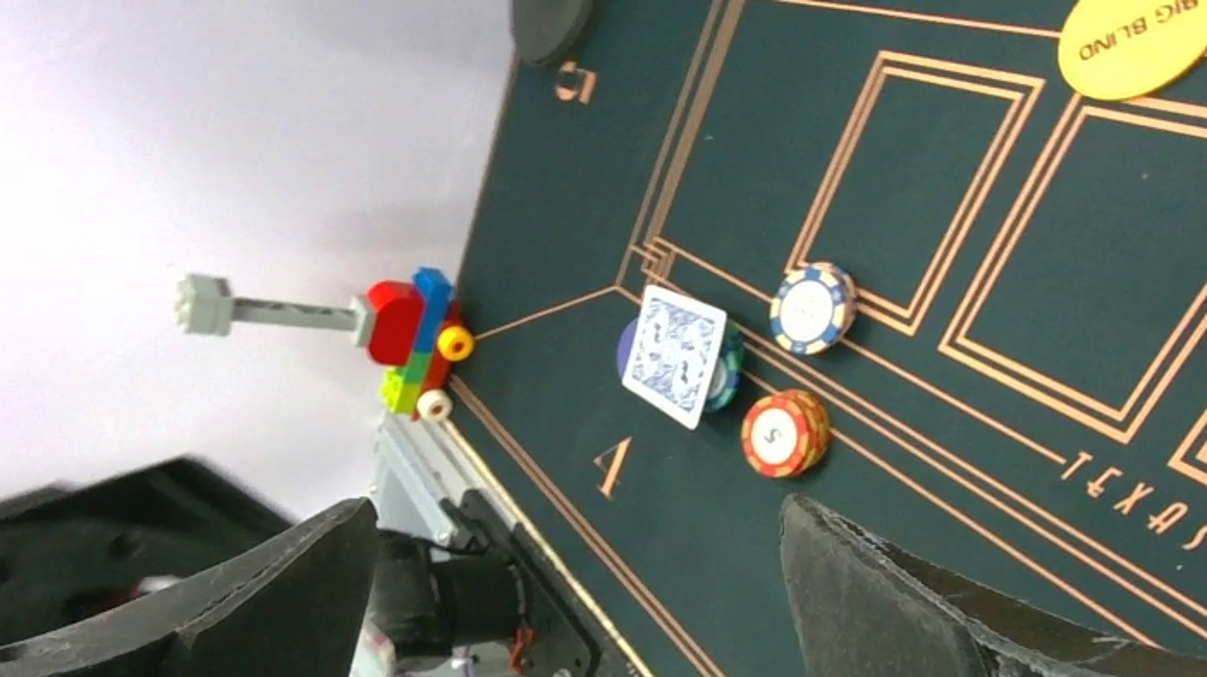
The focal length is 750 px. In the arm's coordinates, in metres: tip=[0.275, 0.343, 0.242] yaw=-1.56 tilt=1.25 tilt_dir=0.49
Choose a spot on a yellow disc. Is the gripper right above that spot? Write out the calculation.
Yellow disc: at (1135, 42)
Spot straight below the gripper: (1053, 557)
Error right in the image ≈ 0.053 m
Error up in the image ≈ 0.175 m
Image right, in the arm's axes = (cos(yaw), sin(yaw)) = (cos(-1.56), sin(-1.56)) = (0.011, -1.000)
Image up, in the arm's axes = (-sin(yaw), cos(yaw)) = (1.000, 0.011)
Move = error right * image right + error up * image up = 0.053 * (0.011, -1.000) + 0.175 * (1.000, 0.011) = (0.176, -0.051) m
Target = tip + move = (0.275, 0.343) + (0.176, -0.051) = (0.451, 0.292) m
Distance to move = sqrt(0.176^2 + (-0.051)^2) = 0.183 m
Lined up (within 0.02 m)? 0.183 >= 0.02, so no
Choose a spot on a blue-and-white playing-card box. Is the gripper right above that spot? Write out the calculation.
Blue-and-white playing-card box: at (680, 325)
Spot straight below the gripper: (1053, 557)
Error right in the image ≈ -0.167 m
Error up in the image ≈ 0.129 m
Image right, in the arm's axes = (cos(yaw), sin(yaw)) = (cos(-1.56), sin(-1.56)) = (0.011, -1.000)
Image up, in the arm's axes = (-sin(yaw), cos(yaw)) = (1.000, 0.011)
Move = error right * image right + error up * image up = -0.167 * (0.011, -1.000) + 0.129 * (1.000, 0.011) = (0.127, 0.168) m
Target = tip + move = (0.275, 0.343) + (0.127, 0.168) = (0.402, 0.511) m
Distance to move = sqrt(0.127^2 + 0.168^2) = 0.211 m
Lined up (within 0.02 m)? 0.211 >= 0.02, so no
